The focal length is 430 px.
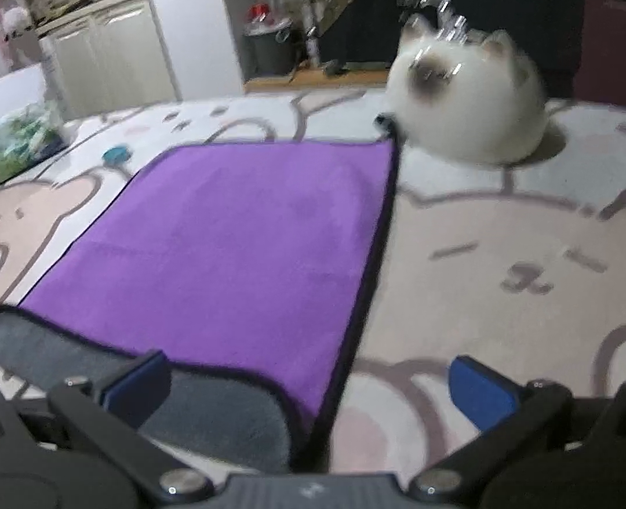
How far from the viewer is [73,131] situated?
66.0cm

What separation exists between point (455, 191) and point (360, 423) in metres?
0.222

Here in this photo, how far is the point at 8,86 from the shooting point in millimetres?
543

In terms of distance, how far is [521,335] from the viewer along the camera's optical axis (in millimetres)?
239

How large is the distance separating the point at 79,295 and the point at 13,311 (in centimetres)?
6.0

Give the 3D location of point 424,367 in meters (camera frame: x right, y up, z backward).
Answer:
(0.064, -0.065, -0.237)

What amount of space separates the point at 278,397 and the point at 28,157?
1.978 ft

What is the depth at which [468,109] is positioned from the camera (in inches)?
13.65

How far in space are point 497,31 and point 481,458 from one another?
1.131 m

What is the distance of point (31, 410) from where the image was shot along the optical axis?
0.077 metres

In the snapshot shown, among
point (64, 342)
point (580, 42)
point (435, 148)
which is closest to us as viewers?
point (64, 342)

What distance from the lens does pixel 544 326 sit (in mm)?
239

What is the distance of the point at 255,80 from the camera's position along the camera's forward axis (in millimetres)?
2167

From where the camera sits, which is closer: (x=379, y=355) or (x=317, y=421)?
(x=317, y=421)

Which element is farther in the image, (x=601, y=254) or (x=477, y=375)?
(x=601, y=254)

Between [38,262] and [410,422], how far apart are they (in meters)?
0.379

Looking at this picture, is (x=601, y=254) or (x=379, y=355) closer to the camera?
(x=379, y=355)

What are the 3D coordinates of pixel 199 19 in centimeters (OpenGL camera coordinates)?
(-57.9, 120.7, -192.8)

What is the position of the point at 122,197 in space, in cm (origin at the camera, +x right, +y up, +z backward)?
(-20.5, 6.2, -43.2)

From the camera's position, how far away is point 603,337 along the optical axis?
8.79 inches

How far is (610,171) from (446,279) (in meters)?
0.232

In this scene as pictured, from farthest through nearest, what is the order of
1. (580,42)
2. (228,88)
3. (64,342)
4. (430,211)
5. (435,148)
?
(228,88), (580,42), (435,148), (430,211), (64,342)

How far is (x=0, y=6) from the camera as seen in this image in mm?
811
